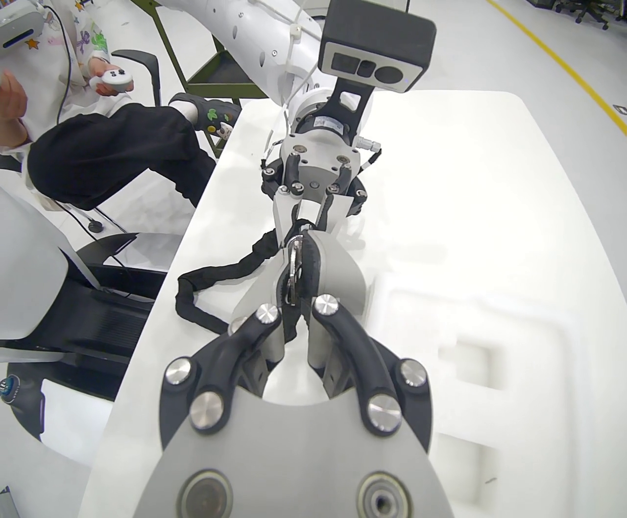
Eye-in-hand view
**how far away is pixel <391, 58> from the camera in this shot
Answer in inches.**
~5.1 in

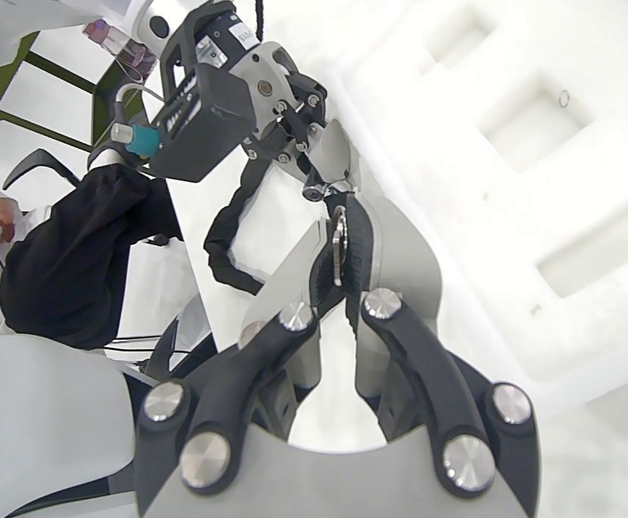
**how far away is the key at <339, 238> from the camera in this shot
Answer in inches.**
~4.6 in

